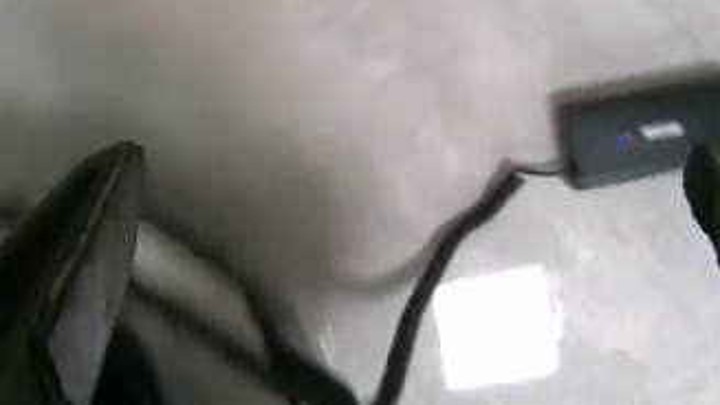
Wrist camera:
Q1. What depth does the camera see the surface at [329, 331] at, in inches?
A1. around 33.1 inches

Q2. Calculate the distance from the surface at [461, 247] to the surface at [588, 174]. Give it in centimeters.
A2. around 16.3 centimeters

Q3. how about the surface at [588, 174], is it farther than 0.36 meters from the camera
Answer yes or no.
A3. yes

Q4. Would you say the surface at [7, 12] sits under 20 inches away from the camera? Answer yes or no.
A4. no

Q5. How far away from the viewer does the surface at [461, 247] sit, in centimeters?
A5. around 82.6 centimeters

